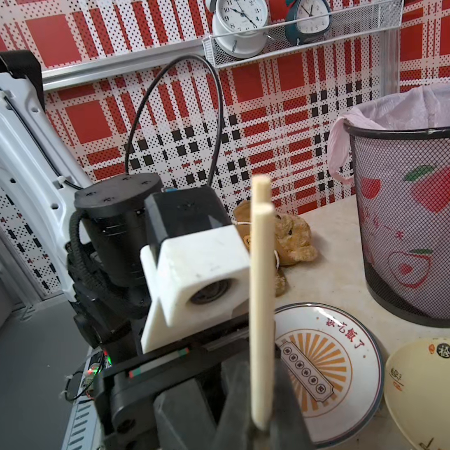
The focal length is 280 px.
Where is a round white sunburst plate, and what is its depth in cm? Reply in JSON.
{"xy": [331, 355], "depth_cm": 39.0}
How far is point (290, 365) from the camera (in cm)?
38.7
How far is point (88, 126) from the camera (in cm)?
58.4
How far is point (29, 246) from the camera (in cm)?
62.6
